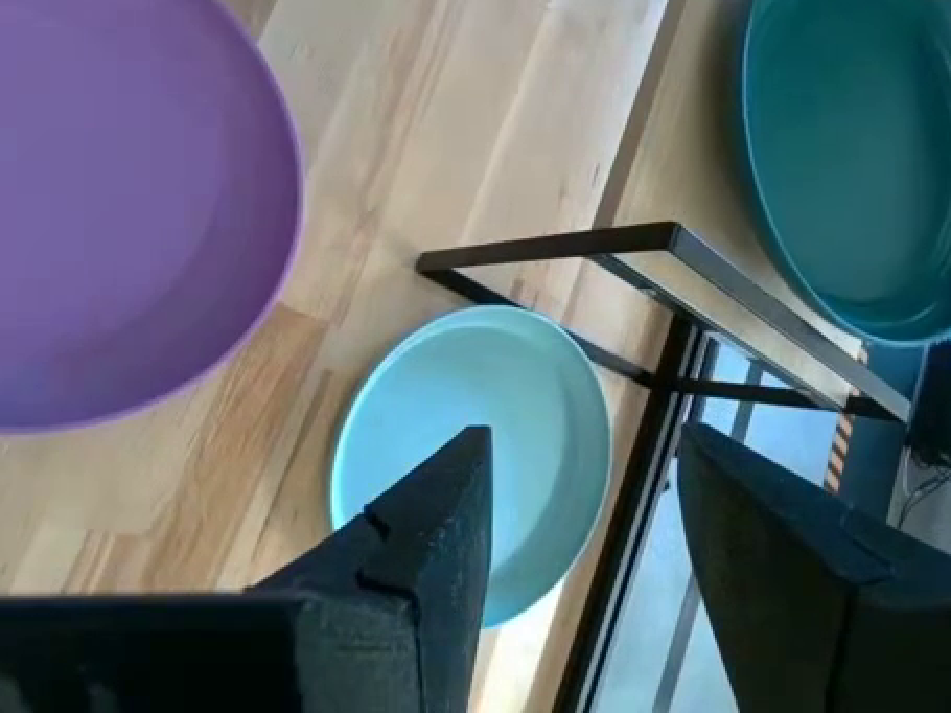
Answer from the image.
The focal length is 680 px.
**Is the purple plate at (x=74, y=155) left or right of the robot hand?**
left

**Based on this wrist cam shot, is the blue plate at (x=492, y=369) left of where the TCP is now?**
Yes.

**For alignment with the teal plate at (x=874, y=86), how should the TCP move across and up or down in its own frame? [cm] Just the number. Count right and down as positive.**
16, -5

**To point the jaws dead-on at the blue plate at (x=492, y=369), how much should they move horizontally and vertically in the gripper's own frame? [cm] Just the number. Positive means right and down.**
-3, 10

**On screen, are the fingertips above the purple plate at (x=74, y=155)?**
No.

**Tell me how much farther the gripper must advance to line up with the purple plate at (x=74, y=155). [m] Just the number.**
0.18

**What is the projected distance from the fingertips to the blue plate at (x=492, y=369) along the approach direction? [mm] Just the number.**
273

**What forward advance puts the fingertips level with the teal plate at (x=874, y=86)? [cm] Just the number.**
26

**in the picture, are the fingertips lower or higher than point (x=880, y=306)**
Lower.

